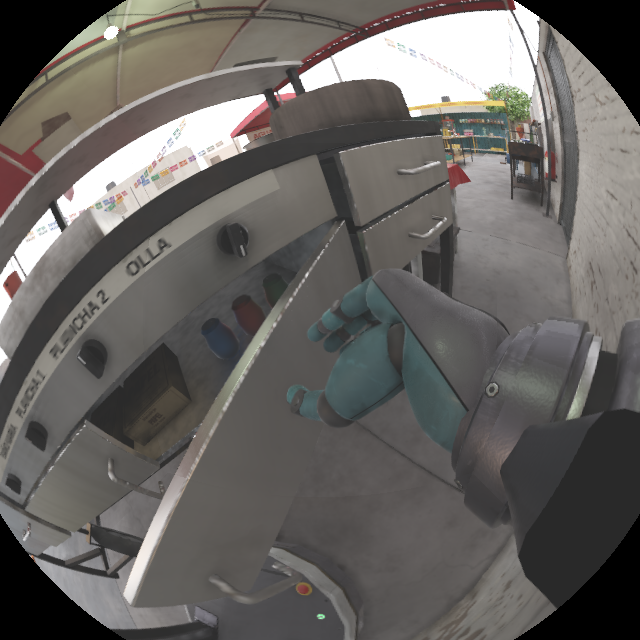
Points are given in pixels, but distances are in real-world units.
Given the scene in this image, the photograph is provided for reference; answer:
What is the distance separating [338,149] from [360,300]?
0.880 m

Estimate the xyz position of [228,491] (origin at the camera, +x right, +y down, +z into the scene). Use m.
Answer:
(-0.071, 0.133, 0.129)

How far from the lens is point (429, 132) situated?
38.7 centimetres

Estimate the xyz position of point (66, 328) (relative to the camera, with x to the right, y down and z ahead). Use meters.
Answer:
(-0.307, 0.010, 0.147)

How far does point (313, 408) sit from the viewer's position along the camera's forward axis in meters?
0.112

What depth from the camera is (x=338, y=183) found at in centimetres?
33.2

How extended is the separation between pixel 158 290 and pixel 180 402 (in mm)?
260

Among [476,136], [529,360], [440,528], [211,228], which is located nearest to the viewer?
[529,360]

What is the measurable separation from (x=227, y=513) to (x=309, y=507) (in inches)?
31.96

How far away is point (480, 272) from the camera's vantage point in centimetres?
130.6

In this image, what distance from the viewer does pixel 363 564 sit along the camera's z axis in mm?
447

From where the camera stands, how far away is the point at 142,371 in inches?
16.58

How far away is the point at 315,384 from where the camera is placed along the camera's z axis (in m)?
0.255

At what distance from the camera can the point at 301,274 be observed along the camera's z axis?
237 mm

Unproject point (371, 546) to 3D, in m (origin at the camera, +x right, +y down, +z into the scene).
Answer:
(0.184, 0.809, 0.498)

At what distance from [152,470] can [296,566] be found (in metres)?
0.492

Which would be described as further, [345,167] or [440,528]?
[440,528]

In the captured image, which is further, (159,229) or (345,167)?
(345,167)

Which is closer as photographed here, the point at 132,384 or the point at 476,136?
the point at 132,384

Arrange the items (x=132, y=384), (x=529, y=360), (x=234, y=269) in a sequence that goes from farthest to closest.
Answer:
(x=132, y=384)
(x=234, y=269)
(x=529, y=360)

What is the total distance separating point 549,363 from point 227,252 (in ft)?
0.938

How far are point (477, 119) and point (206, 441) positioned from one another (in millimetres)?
12073

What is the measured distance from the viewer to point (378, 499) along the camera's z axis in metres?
0.636
